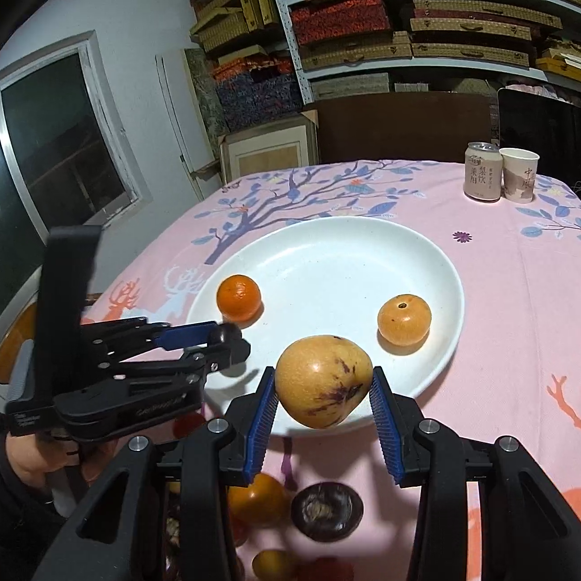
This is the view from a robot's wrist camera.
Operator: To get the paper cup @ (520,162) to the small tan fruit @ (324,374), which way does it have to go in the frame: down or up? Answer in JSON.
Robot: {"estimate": "down"}
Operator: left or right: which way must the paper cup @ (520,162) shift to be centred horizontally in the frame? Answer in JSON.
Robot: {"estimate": "left"}
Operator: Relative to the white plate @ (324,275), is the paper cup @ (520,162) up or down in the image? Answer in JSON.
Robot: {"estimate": "up"}
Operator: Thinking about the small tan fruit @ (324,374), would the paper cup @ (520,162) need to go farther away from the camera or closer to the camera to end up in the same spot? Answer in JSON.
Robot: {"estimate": "closer"}
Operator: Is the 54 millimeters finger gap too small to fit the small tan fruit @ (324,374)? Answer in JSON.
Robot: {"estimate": false}
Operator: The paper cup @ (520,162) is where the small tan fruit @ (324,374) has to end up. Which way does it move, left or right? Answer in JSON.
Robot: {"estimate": "right"}
